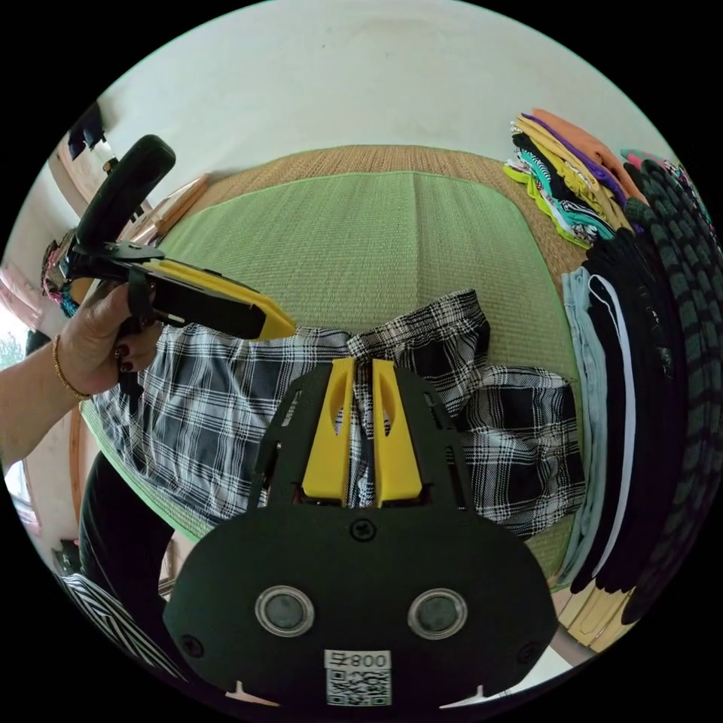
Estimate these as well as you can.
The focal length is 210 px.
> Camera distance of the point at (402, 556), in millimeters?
39 mm.
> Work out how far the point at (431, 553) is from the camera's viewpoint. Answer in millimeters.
39 mm.
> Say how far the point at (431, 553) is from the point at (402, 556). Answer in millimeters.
8 mm.
